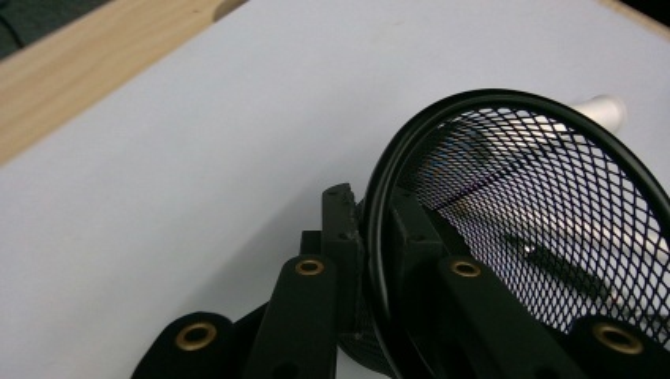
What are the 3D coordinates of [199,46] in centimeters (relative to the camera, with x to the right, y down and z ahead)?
(-9.4, -9.9, 23.6)

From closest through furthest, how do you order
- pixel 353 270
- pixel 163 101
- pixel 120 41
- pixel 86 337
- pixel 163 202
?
pixel 353 270, pixel 86 337, pixel 163 202, pixel 163 101, pixel 120 41

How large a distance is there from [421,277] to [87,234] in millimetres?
184

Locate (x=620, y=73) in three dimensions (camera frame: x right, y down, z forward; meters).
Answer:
(0.208, -0.085, 0.249)

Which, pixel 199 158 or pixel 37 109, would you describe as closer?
pixel 199 158

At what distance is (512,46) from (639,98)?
9.4 centimetres

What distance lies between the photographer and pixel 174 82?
0.733ft

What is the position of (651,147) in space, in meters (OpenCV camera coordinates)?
(0.209, -0.028, 0.224)

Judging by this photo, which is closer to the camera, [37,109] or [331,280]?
[331,280]

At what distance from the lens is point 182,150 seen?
0.204 m

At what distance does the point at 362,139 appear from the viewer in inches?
8.41

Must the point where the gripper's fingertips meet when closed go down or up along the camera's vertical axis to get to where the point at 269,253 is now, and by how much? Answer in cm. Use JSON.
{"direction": "down", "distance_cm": 2.6}

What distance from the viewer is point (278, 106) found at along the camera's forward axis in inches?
8.67

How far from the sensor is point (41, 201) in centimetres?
18.7

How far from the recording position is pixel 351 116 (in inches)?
8.67

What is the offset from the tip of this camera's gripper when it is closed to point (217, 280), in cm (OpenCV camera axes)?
(-7.0, 3.9, 6.2)

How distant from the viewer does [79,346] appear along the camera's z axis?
160 millimetres

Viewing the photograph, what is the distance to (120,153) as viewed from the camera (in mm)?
201

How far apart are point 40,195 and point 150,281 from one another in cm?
8.4

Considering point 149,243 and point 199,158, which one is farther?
point 199,158

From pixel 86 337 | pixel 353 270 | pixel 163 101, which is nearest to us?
pixel 353 270

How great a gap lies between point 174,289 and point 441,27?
0.250 meters

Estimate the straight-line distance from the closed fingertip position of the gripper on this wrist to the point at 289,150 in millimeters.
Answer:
106

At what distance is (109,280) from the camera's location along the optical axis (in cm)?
17.3

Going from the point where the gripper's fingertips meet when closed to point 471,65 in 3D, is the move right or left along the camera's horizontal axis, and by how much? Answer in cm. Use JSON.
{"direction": "right", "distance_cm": 8.7}

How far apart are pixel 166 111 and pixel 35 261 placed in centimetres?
10.6

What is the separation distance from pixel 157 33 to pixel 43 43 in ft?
0.273
